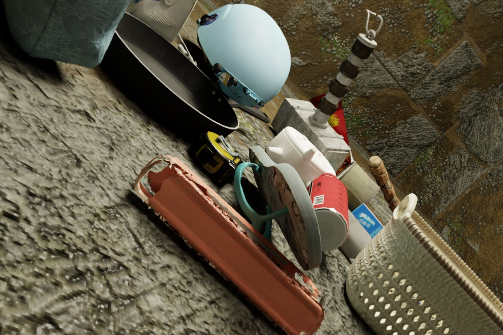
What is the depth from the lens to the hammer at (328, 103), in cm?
90.9
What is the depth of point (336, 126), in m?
0.99
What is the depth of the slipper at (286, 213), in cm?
46.9
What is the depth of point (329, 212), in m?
0.62
